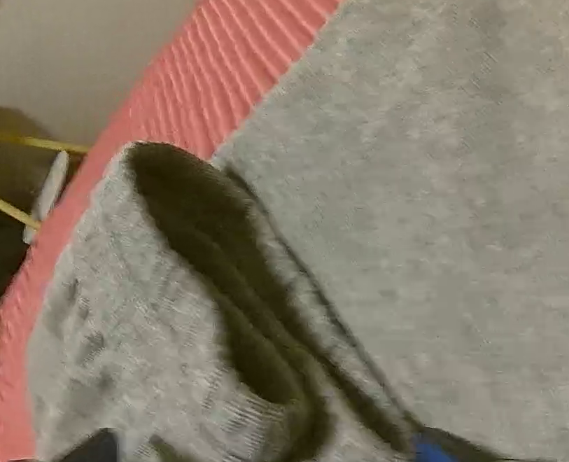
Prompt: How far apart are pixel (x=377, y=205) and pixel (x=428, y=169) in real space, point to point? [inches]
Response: 0.9

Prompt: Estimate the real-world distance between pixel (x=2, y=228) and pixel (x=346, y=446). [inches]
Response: 86.1

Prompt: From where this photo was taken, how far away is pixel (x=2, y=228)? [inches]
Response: 77.2

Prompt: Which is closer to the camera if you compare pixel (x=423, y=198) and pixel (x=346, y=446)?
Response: pixel (x=346, y=446)

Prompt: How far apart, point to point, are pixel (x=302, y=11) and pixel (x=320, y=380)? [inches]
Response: 10.2

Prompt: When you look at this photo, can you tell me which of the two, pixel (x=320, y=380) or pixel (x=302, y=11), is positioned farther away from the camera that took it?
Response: pixel (x=302, y=11)

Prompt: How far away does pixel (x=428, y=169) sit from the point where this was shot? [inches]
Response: 6.5

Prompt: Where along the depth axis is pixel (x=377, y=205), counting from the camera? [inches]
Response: 7.0

